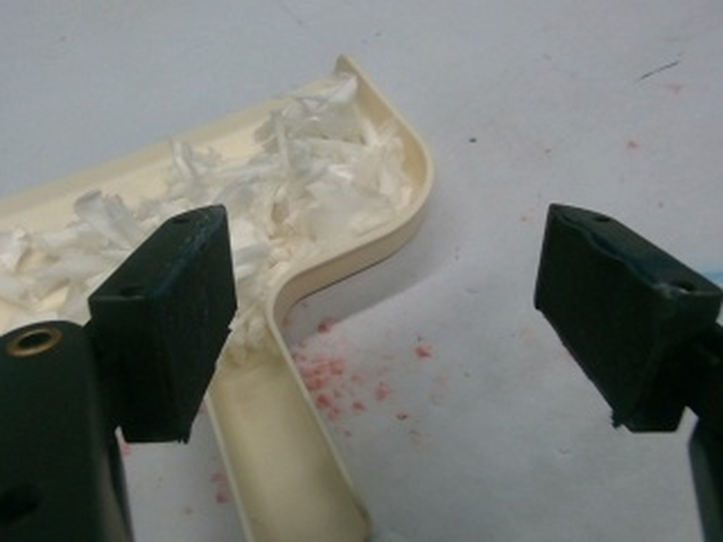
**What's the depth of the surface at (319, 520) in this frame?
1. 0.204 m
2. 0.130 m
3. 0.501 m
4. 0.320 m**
2

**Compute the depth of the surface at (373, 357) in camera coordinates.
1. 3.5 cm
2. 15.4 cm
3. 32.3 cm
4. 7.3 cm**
2

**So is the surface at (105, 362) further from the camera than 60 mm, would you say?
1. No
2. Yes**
2

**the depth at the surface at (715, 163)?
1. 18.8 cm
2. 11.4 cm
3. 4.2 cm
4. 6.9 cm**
1

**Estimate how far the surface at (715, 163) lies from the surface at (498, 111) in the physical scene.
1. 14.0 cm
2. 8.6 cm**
2

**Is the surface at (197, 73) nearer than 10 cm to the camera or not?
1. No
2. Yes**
1

